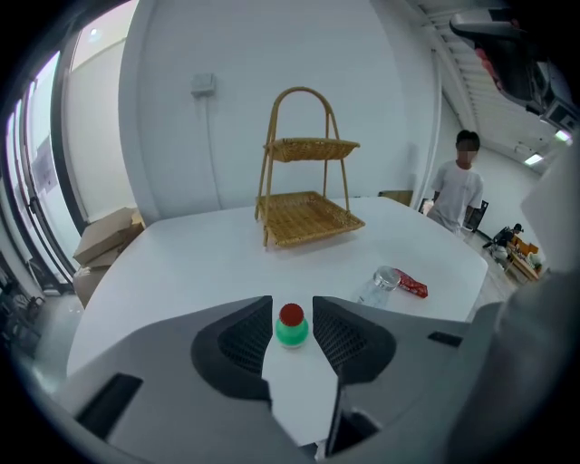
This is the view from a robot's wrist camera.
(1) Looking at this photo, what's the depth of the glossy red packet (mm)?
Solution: 191 mm
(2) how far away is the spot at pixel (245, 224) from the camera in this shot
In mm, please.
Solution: 413 mm
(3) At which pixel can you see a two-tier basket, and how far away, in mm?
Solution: (308, 217), 400 mm
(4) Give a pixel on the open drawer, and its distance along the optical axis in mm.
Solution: Not visible
